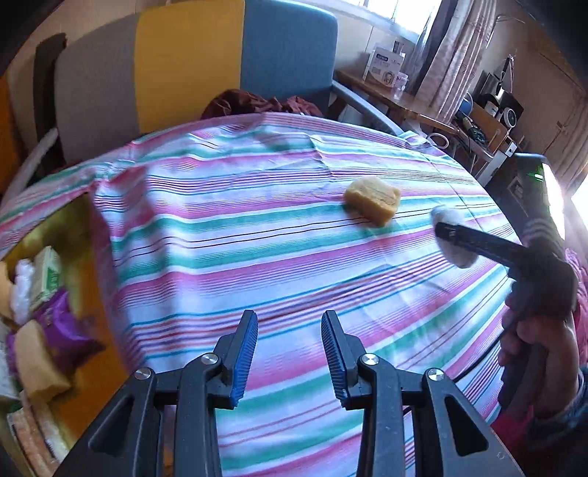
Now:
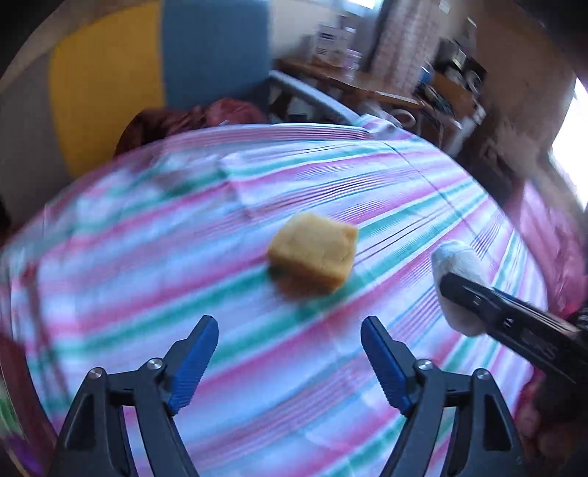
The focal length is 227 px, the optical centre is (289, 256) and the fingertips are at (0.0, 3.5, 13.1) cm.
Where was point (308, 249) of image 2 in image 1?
[372, 194]
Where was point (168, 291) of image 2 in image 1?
[275, 201]
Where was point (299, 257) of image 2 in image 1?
[366, 196]
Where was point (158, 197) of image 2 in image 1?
[263, 148]
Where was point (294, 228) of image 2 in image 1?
[362, 182]
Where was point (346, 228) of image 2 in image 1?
[394, 189]
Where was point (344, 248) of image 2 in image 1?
[393, 199]
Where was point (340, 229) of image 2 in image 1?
[391, 188]
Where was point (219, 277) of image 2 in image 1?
[312, 201]
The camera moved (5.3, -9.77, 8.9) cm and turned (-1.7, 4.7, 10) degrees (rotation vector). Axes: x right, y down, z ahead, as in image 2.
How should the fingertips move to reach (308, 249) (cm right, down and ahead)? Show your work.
Match in image 1: (372, 194)
Lens distortion: too large to triangulate
Depth by eye ≈ 18.4 cm
Right of the camera = (x - centre x) · depth / focal length = (308 - 289) · 18.4 / 227 = 1.5 cm
Down from the camera = (y - centre y) · depth / focal length = (249 - 256) · 18.4 / 227 = -0.6 cm
From the fingertips = (right, down, depth) - fingertips = (1.5, -0.6, 18.4) - (0.0, 3.5, 13.1) = (1.5, -4.1, 5.3) cm
Would closing now pinch that exact spot? no
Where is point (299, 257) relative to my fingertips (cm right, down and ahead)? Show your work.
Match in image 1: (366, 196)
Lens distortion: too large to triangulate
Depth by eye ≈ 18.1 cm
Right of the camera = (x - centre x) · depth / focal length = (299 - 289) · 18.1 / 227 = 0.8 cm
Down from the camera = (y - centre y) · depth / focal length = (257 - 256) · 18.1 / 227 = 0.1 cm
From the fingertips = (right, down, depth) - fingertips = (0.8, 0.1, 18.1) - (0.0, 3.5, 13.1) = (0.8, -3.4, 5.0) cm
Would closing now pinch that exact spot? no
